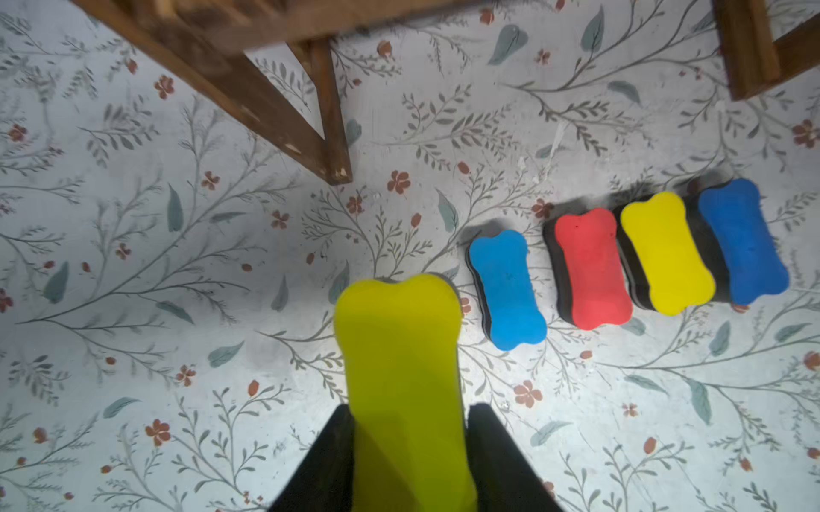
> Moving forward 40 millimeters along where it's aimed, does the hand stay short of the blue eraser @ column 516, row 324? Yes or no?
Yes
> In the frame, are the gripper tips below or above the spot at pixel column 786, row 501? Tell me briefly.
The gripper tips appear above the spot at pixel column 786, row 501 in the frame.
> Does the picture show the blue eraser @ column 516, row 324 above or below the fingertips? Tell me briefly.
The blue eraser @ column 516, row 324 appears above the fingertips in the picture.
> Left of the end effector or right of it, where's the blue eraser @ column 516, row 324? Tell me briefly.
Looks like right.
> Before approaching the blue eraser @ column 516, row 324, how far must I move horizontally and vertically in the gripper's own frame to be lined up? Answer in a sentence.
You'd move 68 millimeters right and 30 millimeters down.
